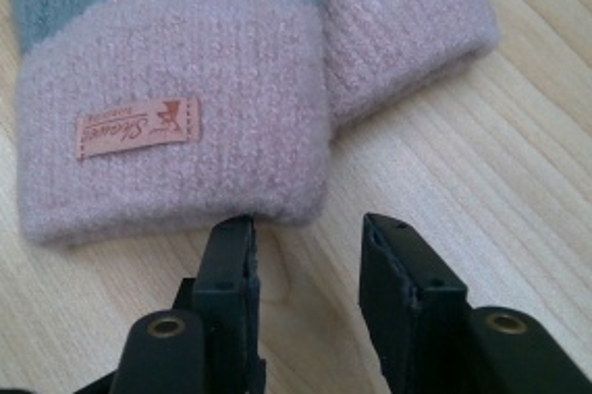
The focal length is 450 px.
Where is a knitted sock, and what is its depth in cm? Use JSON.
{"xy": [194, 40], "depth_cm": 10.6}
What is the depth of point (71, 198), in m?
0.107
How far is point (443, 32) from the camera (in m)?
0.126
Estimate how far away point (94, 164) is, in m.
0.106
